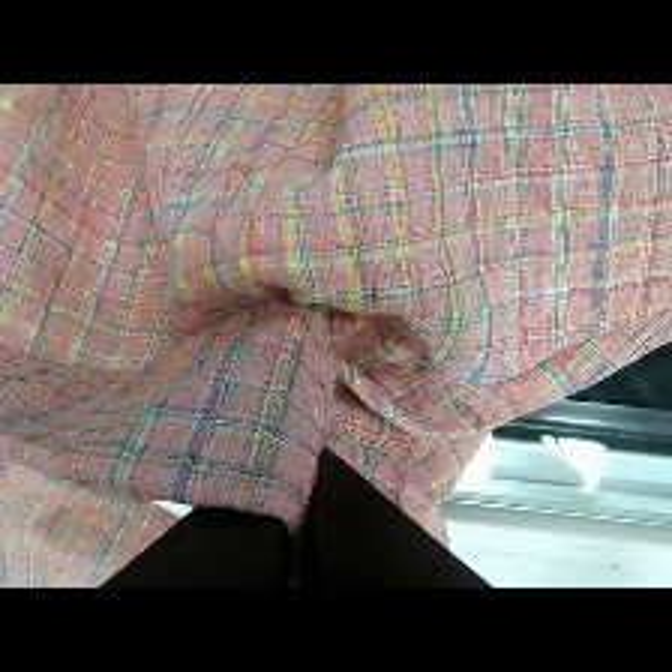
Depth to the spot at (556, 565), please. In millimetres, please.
I'd estimate 354 millimetres.
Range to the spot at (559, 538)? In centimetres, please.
Somewhere near 34.8 centimetres.
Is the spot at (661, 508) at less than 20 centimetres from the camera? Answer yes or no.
no
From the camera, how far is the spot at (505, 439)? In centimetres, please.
About 33.4 centimetres.
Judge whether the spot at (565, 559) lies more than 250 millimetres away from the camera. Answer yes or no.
yes
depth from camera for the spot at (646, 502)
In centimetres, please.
About 33.5 centimetres.
